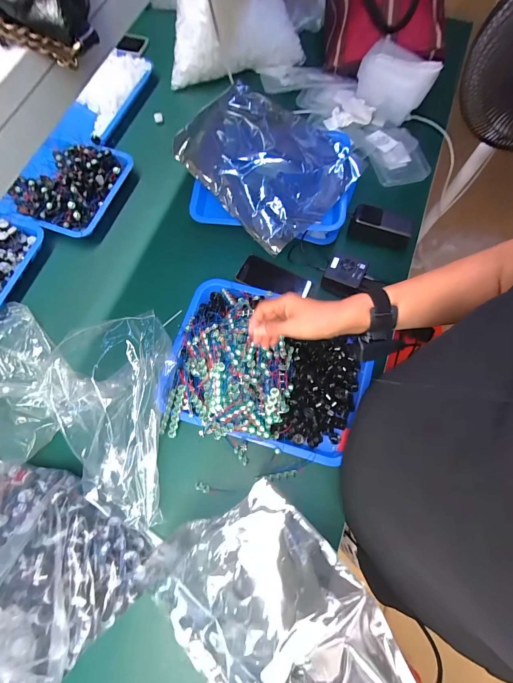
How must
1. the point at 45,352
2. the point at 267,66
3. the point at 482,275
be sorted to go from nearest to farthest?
the point at 482,275, the point at 45,352, the point at 267,66

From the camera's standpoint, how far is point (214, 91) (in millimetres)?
854

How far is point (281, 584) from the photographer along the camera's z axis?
311 millimetres

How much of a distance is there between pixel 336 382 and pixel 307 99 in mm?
729

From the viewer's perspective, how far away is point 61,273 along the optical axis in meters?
0.752

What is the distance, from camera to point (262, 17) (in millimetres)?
707

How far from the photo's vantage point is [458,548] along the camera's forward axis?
0.702 ft

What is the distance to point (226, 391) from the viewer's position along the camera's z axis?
50.8 cm

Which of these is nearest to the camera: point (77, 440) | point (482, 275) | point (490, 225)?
point (482, 275)

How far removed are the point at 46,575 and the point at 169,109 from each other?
3.427ft

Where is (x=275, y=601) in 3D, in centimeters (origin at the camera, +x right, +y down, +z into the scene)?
(2.0, 29.1, 30.4)

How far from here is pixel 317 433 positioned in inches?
20.90

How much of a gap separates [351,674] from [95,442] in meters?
0.471

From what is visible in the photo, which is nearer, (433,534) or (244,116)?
(433,534)

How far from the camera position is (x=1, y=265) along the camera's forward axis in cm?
64.9

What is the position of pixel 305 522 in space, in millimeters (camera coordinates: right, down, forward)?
(58, 216, 332)

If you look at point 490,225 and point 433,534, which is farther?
point 490,225

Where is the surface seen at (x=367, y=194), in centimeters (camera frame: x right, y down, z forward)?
(25.3, -32.7, 71.4)

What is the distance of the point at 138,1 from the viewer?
1.322 feet

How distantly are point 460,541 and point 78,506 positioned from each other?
1.646 feet

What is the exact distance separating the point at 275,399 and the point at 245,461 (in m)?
0.140

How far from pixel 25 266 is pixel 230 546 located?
2.355 ft

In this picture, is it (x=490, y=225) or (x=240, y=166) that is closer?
(x=240, y=166)
